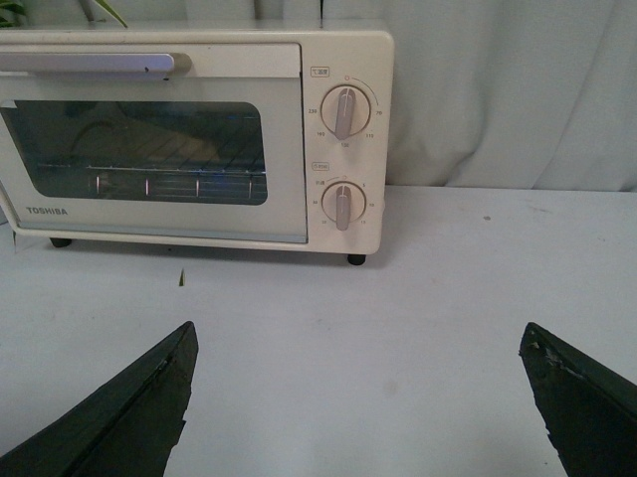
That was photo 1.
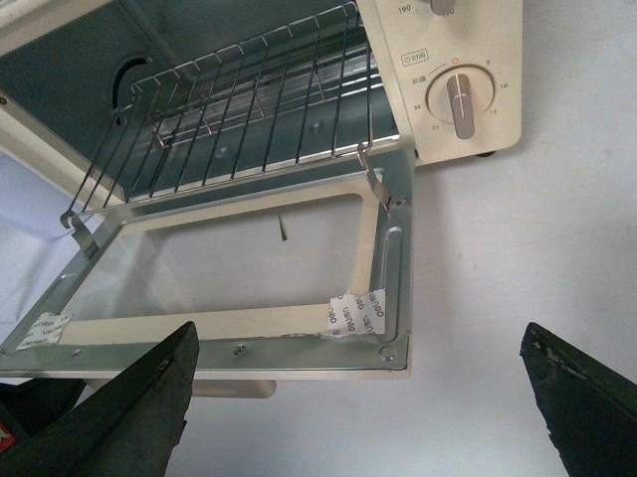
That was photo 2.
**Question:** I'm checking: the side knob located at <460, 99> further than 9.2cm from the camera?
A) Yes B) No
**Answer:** A)

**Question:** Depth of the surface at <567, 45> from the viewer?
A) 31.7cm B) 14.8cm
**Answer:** A)

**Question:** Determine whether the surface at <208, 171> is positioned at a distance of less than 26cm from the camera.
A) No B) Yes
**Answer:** A)

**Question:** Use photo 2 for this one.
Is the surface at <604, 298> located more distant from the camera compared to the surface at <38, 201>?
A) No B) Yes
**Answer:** A)

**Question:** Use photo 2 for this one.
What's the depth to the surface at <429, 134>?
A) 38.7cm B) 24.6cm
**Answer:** B)

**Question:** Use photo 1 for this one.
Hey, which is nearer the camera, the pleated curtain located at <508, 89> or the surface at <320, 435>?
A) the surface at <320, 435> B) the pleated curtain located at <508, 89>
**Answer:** A)

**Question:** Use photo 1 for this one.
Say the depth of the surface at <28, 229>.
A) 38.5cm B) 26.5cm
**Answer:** A)

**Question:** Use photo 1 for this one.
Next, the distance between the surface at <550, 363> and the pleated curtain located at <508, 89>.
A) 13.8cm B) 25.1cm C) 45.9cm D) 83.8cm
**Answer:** C)

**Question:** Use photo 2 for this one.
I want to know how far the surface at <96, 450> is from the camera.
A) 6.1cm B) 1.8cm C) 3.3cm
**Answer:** A)

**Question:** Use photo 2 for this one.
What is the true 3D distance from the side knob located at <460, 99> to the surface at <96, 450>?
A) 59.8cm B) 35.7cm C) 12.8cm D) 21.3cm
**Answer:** D)

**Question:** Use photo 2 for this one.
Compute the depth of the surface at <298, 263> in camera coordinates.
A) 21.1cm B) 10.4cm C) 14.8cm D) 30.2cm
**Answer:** D)

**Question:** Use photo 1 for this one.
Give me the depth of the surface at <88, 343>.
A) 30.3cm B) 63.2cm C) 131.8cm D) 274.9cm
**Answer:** A)

